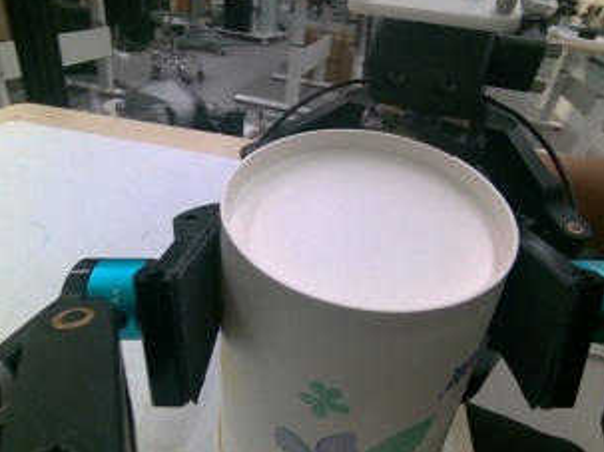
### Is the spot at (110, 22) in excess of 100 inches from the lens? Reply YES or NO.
YES

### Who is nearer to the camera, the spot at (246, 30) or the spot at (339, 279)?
The spot at (339, 279) sits closer.

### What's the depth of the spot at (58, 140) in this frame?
The depth is 19.8 inches.

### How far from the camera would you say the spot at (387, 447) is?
It's about 3.4 inches away.

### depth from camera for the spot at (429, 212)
It's about 3.5 inches away.

